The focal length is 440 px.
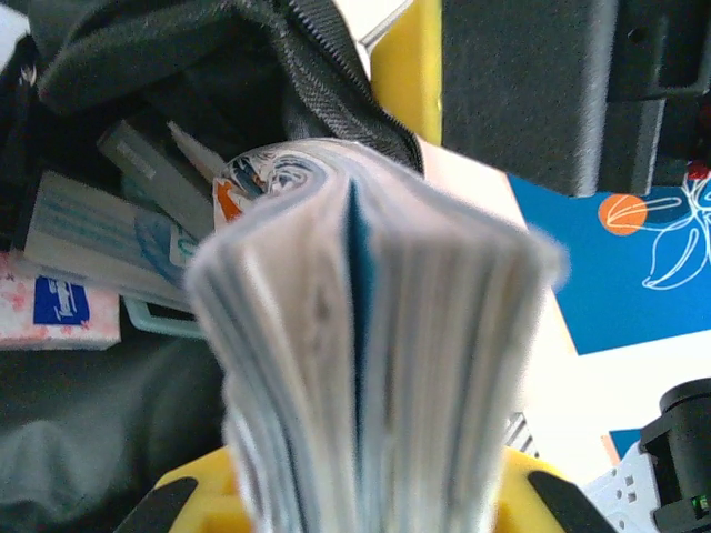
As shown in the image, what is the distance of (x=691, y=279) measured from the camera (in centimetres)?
59.3

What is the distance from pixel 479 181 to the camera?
754 mm

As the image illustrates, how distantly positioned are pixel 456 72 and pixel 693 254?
2.165 ft

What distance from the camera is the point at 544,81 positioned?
0.088m

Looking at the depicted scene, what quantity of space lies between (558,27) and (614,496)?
325 millimetres

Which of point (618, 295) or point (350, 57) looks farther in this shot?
point (618, 295)

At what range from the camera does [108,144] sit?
302 millimetres

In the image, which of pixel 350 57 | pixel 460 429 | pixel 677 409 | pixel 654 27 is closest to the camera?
pixel 460 429

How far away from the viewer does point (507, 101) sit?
9.3 cm

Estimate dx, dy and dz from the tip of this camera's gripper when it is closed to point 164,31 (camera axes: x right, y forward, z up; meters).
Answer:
(-0.057, 0.031, 0.102)

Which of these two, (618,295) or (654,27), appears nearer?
(654,27)

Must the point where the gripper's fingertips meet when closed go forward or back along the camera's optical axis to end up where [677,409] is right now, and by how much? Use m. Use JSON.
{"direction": "forward", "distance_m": 0.167}

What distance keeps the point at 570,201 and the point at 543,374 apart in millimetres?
291

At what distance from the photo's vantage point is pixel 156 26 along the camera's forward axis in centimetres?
12.4

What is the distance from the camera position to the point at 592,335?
0.680m

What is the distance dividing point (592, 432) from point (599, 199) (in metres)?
0.374

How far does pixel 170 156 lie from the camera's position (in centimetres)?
30.6

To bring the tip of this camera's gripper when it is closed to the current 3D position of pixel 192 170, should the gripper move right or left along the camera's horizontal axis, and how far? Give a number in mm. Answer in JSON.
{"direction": "left", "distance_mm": 119}

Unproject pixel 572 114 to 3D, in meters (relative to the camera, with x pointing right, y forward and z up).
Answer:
(0.044, 0.087, 0.030)

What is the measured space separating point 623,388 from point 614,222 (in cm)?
25.4

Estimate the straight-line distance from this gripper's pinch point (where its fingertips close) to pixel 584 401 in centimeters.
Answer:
73.3

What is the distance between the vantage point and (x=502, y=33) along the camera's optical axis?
8.9 centimetres

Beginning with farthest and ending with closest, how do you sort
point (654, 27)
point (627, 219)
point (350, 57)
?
1. point (627, 219)
2. point (350, 57)
3. point (654, 27)

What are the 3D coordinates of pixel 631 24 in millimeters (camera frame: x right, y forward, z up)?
(54, 85, 47)

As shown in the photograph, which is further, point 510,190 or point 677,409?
point 510,190

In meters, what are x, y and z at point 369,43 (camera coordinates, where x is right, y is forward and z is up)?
(0.025, 0.819, 0.419)
